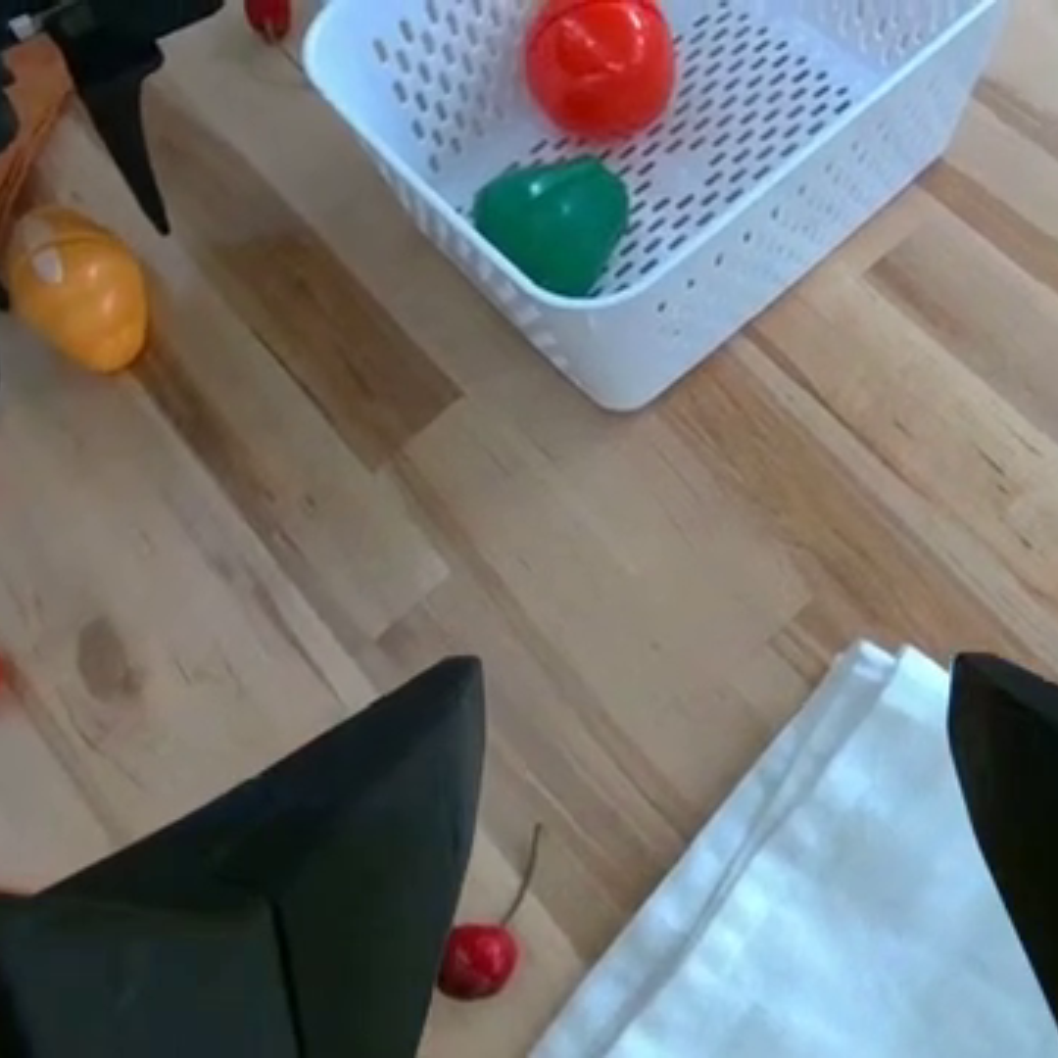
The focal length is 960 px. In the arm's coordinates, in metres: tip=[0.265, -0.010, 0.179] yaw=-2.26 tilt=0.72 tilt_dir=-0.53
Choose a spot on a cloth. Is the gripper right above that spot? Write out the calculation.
Cloth: at (824, 880)
Where the gripper would land: (760, 809)
Offset right in the picture ≈ 0.017 m
Offset up in the picture ≈ -0.020 m
Picture right, in the arm's axes = (cos(yaw), sin(yaw)) = (cos(-2.26), sin(-2.26)) = (-0.636, -0.772)
Picture up, in the arm's axes = (-sin(yaw), cos(yaw)) = (0.772, -0.636)
Move = offset right × picture right + offset up × picture up = 0.017 × (-0.636, -0.772) + (-0.020) × (0.772, -0.636) = (-0.026, 0.000) m
New position = tip + move = (0.265, -0.010) + (-0.026, 0.000) = (0.239, -0.010) m
Distance to move = √((-0.026)² + 0.000²) = 0.026 m
Lined up (within 0.02 m)? 0.026 ≥ 0.02, so no
